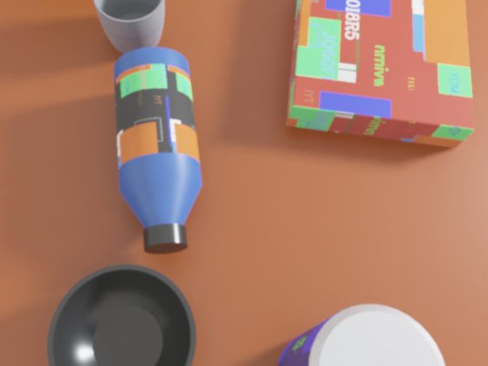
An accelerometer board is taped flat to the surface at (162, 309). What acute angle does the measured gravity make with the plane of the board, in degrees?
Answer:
50 deg
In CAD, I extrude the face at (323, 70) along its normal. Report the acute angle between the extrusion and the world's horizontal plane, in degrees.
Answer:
90 deg
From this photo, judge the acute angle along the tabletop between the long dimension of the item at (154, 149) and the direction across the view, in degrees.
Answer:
82 deg
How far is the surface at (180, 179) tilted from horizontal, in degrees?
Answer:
42 deg
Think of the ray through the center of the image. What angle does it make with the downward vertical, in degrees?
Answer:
22 deg
